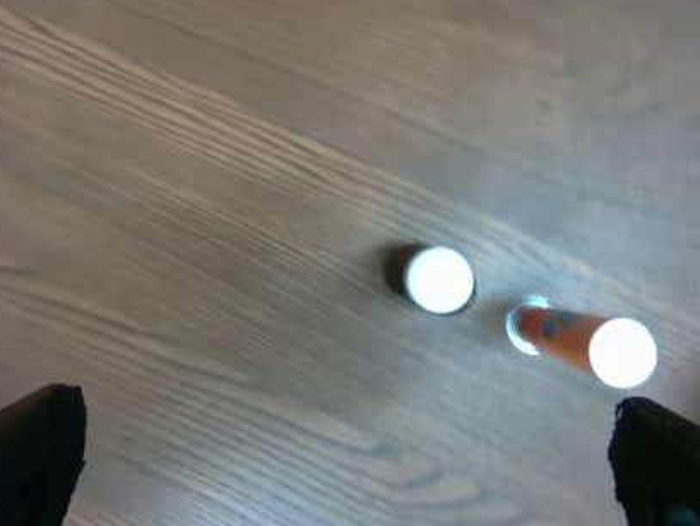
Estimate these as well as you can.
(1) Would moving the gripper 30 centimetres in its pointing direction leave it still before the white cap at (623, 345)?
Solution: no
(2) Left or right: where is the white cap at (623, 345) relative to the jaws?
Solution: right
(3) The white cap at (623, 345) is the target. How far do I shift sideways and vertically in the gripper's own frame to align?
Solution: right 11.4 centimetres and down 7.3 centimetres
